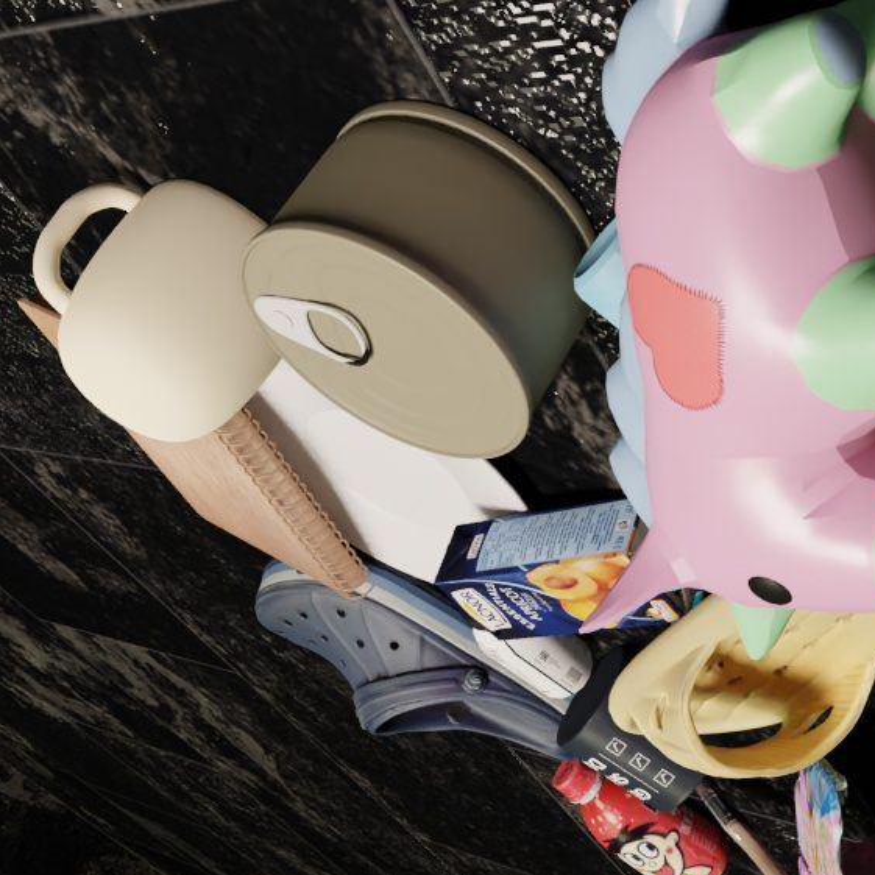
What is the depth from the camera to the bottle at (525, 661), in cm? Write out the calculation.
Edges: (479, 650), (593, 659)
True span across the view ~ 6.8 cm
Span in the image = sqrt((593 - 479)**2 + (659 - 650)**2) = 114 px
Focal length ~ 1430 px
Depth = focal length * true span / span in the image = 1430 * 6.8 / 114 = 85.3 cm
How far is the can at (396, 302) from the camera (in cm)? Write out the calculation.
Edges: (292, 194), (563, 363)
True span across the view ~ 12.7 cm
Span in the image = sqrt((563 - 292)**2 + (363 - 194)**2) = 319 px
Depth = focal length * true span / span in the image = 1430 * 12.7 / 319 = 56.9 cm
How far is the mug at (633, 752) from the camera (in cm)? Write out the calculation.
Edges: (595, 666), (676, 808)
True span across the view ~ 10.2 cm
Span in the image = sqrt((676 - 595)**2 + (808 - 666)**2) = 163 px
Depth = focal length * true span / span in the image = 1430 * 10.2 / 163 = 89.5 cm
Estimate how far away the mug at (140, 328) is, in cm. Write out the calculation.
Edges: (161, 182), (163, 442)
True span across the view ~ 12.2 cm
Span in the image = sqrt((163 - 161)**2 + (442 - 182)**2) = 260 px
Depth = focal length * true span / span in the image = 1430 * 12.2 / 260 = 67.1 cm
